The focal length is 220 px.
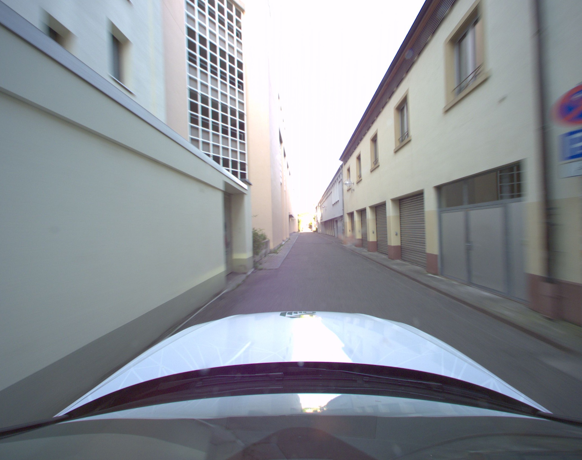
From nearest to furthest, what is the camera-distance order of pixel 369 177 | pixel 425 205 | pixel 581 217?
1. pixel 581 217
2. pixel 425 205
3. pixel 369 177

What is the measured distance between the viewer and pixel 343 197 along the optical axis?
853 inches

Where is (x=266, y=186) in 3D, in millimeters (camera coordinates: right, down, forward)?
(-1487, -2597, 13303)

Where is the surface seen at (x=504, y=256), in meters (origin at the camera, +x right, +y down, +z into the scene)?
(4.65, 0.58, 4.72)

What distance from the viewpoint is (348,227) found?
20.6 metres

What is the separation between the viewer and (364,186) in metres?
14.5

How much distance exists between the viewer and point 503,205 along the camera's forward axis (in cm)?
473

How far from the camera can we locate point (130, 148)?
2.59 meters

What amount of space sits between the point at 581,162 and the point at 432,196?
13.5 ft

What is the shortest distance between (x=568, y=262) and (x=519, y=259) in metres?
0.99

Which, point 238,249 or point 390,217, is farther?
point 390,217

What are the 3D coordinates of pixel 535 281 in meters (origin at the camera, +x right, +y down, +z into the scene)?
(4.43, 0.92, 3.92)

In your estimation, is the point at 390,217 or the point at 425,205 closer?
the point at 425,205

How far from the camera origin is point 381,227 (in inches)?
509

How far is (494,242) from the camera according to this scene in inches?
197

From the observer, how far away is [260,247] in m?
10.5

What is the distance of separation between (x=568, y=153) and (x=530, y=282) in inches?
91.3

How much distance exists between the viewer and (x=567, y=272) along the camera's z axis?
3.49 m

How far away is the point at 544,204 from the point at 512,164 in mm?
1316

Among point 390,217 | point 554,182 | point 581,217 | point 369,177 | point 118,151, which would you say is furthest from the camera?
point 369,177

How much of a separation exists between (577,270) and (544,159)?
5.72 ft

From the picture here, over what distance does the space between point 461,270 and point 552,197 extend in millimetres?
2957

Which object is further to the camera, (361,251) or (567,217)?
(361,251)
